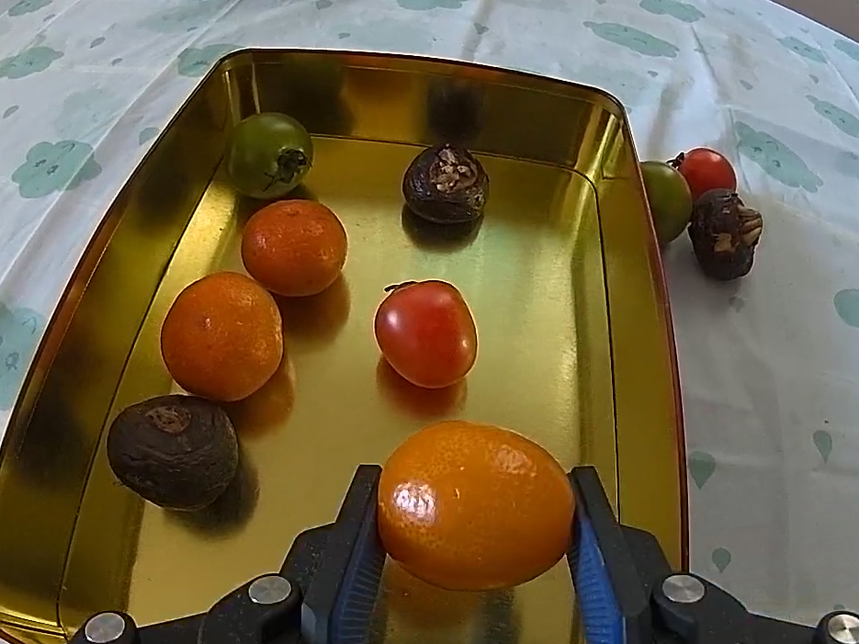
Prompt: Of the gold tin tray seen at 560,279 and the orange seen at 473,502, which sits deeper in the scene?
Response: The gold tin tray lies farther out.

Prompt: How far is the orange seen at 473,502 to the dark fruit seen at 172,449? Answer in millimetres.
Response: Best guess: 89 mm.

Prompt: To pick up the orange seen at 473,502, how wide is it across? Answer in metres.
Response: Somewhere near 0.037 m.

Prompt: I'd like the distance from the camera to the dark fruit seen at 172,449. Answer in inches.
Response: The camera is 5.3 in from the dark fruit seen at 172,449.

